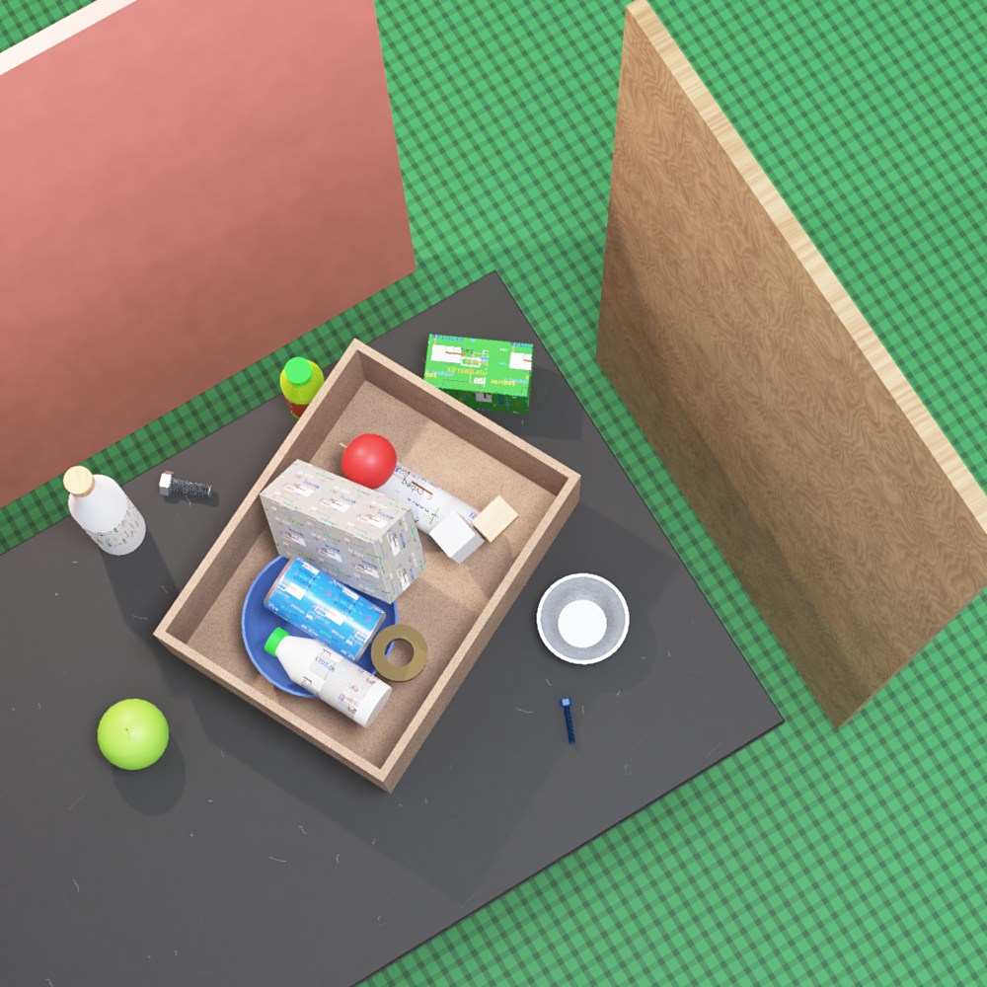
How far from point (352,606) is the block seen at (494,519)? Reply in plain English.
Answer: Roughly 0.6 feet in a straight line.
How far from point (160,37) is point (492,895)? Reply in plain English.
Answer: Roughly 3.3 feet in a straight line.
How far from point (352,359) is the box seen at (482,372)? Reply in plain English.
Answer: Roughly 0.5 feet in a straight line.
How far from point (525,558) is point (144,400)? Reply in plain English.
Answer: Roughly 3.1 feet in a straight line.
The block seen at (494,519) — depth? Reply in plain English.
Answer: Depth: 7.8 feet.
I'd like to know which is nearer the camera: the box seen at (482,372) or point (144,400). Reply in plain English.
Answer: The box seen at (482,372), I think.
